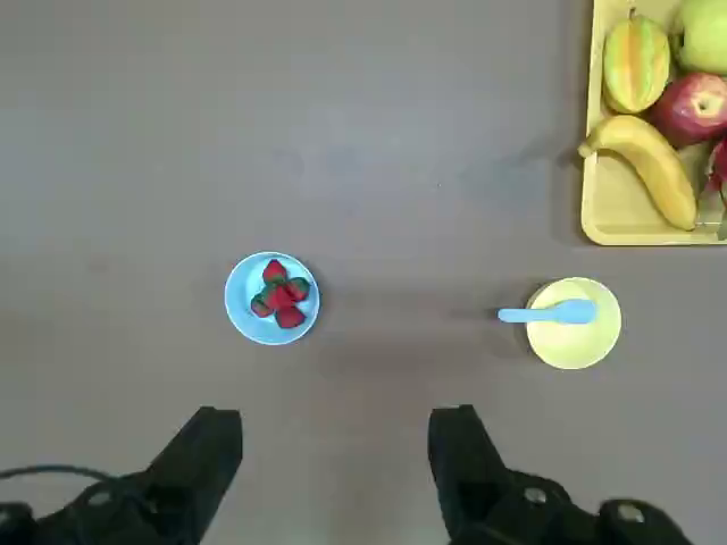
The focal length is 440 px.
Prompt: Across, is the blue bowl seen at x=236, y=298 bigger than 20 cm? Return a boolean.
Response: false

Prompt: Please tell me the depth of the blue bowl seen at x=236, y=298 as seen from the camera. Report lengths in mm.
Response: 567 mm

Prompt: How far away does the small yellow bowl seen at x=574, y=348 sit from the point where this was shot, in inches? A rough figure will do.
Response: 23 in

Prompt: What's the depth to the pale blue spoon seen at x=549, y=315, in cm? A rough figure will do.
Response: 55 cm

